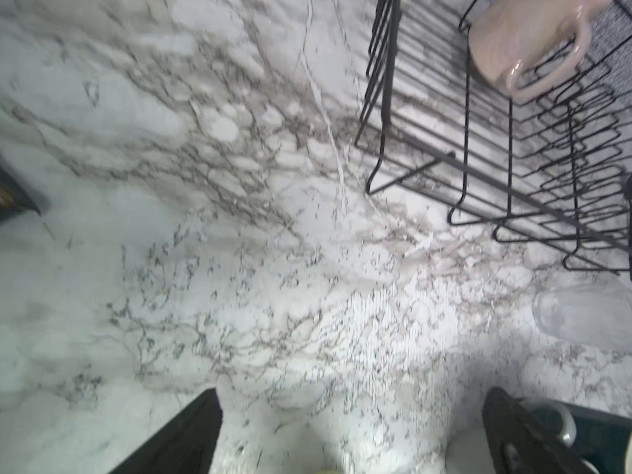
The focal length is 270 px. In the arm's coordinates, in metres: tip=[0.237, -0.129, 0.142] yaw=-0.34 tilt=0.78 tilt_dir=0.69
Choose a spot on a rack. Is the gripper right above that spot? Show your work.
Rack: at (534, 168)
Going straight down, the gripper lands at: (270, 345)
Gap right in the image ≈ 0.368 m
Gap up in the image ≈ 0.208 m
Image right, in the arm's axes = (cos(yaw), sin(yaw)) = (cos(-0.34), sin(-0.34)) = (0.943, -0.333)
Image up, in the arm's axes = (-sin(yaw), cos(yaw)) = (0.333, 0.943)
Move = gap right × image right + gap up × image up = 0.368 × (0.943, -0.333) + 0.208 × (0.333, 0.943) = (0.416, 0.074) m
Target = tip + move = (0.237, -0.129) + (0.416, 0.074) = (0.653, -0.055) m
Length of the move = √(0.416² + 0.074²) = 0.423 m
Lined up (within 0.02 m)? 0.423 ≥ 0.02, so no
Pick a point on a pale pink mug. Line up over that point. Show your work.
Pale pink mug: at (521, 29)
Going straight down, the gripper lands at: (270, 345)
Gap right in the image ≈ 0.234 m
Gap up in the image ≈ 0.298 m
Image right, in the arm's axes = (cos(yaw), sin(yaw)) = (cos(-0.34), sin(-0.34)) = (0.943, -0.333)
Image up, in the arm's axes = (-sin(yaw), cos(yaw)) = (0.333, 0.943)
Move = gap right × image right + gap up × image up = 0.234 × (0.943, -0.333) + 0.298 × (0.333, 0.943) = (0.320, 0.203) m
Target = tip + move = (0.237, -0.129) + (0.320, 0.203) = (0.557, 0.074) m
Length of the move = √(0.320² + 0.203²) = 0.379 m
Already lined up (within 0.02 m)? 0.379 ≥ 0.02, so no
